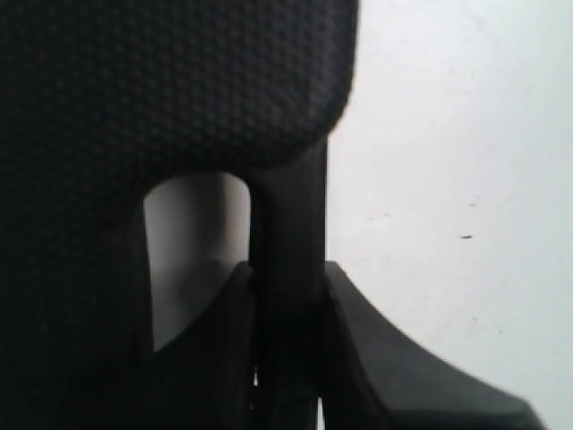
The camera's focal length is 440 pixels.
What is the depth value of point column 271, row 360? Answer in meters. 0.101 m
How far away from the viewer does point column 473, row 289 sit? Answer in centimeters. 15.2 cm
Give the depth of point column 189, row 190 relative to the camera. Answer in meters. 0.119 m
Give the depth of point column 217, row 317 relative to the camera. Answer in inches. 3.4 in
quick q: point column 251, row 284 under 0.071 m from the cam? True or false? False
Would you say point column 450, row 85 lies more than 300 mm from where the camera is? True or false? False
